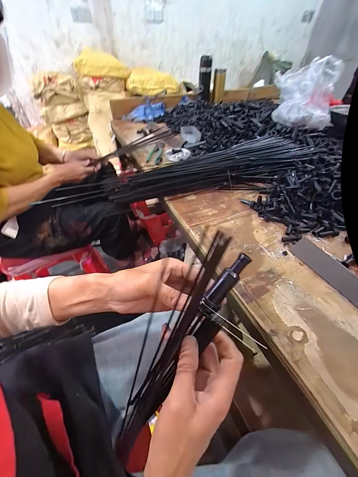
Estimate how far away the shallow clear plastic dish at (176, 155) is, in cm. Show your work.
Endpoints: (165, 155), (191, 153)
Actual span ≈ 9.6 cm
Span in the image = √((191 − 165)² + (155 − 153)²) = 26 px
Focal length ≈ 200 px
Depth = focal length × actual span ÷ span in the image = 200 × 9.6 ÷ 26 = 73.8 cm
